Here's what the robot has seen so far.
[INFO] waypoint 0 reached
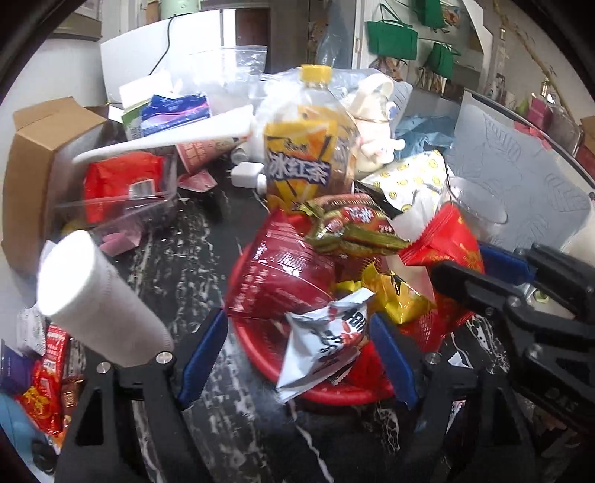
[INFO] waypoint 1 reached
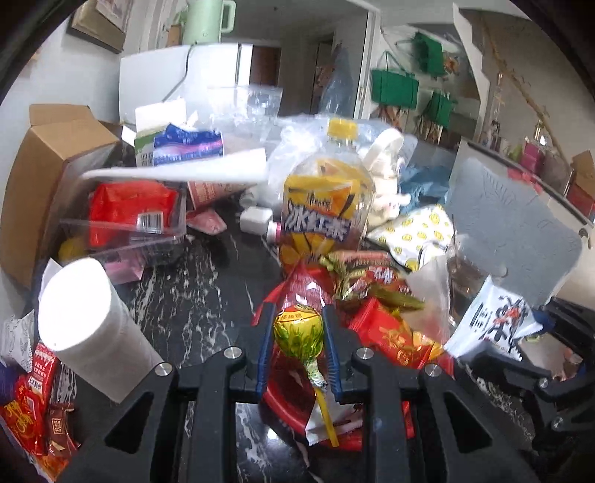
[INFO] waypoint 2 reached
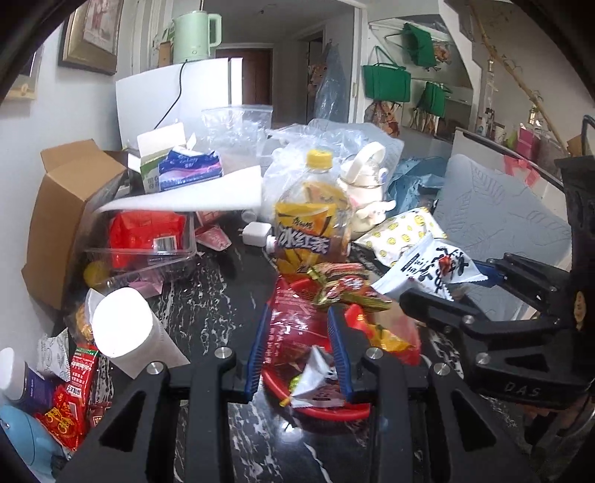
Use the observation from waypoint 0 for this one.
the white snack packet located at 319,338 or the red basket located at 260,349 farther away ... The red basket
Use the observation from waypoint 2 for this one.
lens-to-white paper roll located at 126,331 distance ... 13 centimetres
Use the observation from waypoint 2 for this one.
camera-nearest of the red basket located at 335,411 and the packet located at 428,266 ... The packet
